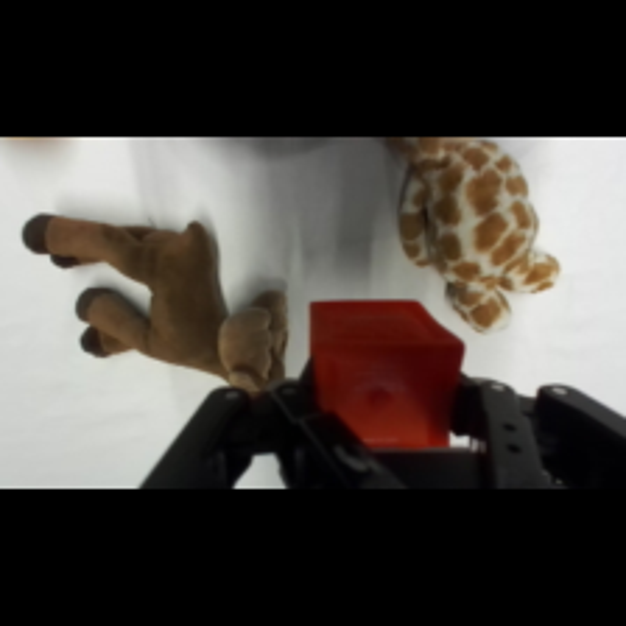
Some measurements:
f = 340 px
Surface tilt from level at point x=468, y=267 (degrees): 31
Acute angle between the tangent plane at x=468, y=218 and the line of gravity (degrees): 67
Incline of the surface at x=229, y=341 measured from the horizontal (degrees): 18
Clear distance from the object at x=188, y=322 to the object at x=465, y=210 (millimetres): 109
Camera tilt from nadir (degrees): 18
